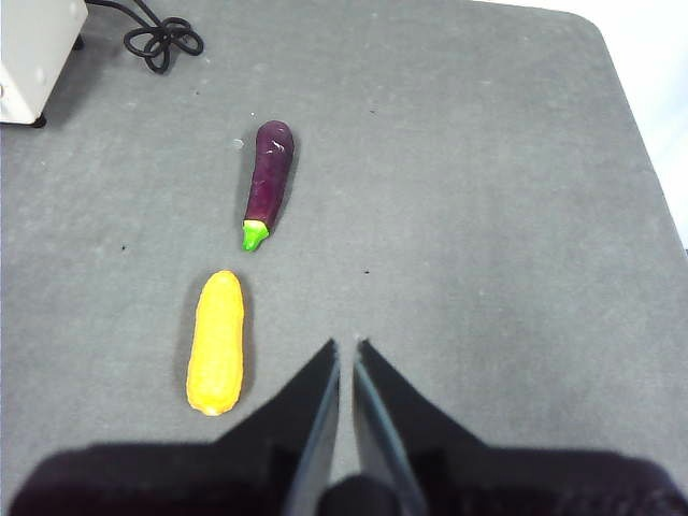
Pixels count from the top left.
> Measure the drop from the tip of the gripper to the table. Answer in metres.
0.310
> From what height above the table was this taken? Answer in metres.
0.437
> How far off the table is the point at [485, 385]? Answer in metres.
0.000
